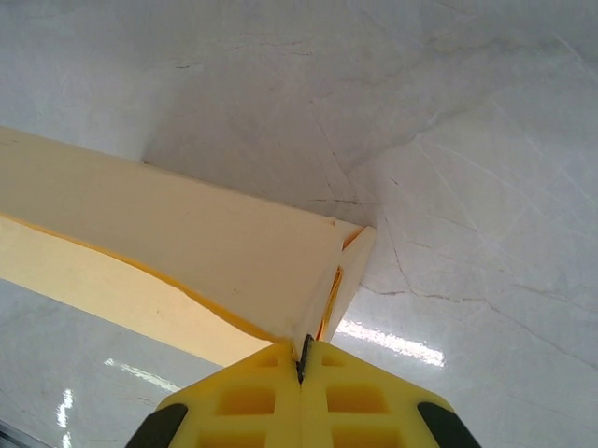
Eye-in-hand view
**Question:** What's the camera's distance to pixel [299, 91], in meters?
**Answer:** 0.194 m

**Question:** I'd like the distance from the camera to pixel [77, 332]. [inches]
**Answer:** 11.2 in

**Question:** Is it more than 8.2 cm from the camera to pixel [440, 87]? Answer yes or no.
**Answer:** yes

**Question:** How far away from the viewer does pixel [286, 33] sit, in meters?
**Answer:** 0.190 m

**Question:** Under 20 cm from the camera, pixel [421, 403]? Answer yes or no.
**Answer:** yes

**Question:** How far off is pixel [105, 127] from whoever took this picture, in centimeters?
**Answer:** 23.7 cm

